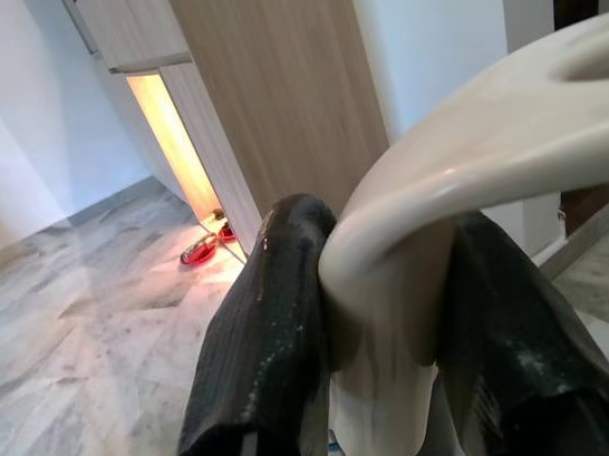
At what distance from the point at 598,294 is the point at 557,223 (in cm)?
19.6

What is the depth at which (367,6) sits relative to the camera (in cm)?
110.7

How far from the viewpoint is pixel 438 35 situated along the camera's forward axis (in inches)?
38.08

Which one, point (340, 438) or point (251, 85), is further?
point (251, 85)

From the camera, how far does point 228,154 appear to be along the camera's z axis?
1.153 m

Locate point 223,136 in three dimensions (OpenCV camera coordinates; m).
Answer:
(-0.196, -0.224, 1.107)

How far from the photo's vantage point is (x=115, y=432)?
1.226 metres

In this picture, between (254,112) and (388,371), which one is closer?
(388,371)

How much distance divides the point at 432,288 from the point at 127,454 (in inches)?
51.16

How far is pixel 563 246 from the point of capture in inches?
44.53

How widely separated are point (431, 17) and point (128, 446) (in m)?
1.262

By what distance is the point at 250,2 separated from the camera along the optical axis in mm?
1017

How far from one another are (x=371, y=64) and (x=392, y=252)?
1240 mm

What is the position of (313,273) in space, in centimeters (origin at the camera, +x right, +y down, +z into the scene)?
(0.2, 0.7, 7.0)

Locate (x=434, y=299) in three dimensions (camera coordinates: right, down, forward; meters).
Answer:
(0.020, 0.011, 0.070)

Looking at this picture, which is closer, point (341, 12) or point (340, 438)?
point (340, 438)

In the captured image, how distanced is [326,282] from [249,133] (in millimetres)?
1072

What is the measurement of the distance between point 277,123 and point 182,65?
0.264 m

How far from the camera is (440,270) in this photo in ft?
0.220

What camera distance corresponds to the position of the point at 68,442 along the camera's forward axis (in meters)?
1.255

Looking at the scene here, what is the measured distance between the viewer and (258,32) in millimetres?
1042
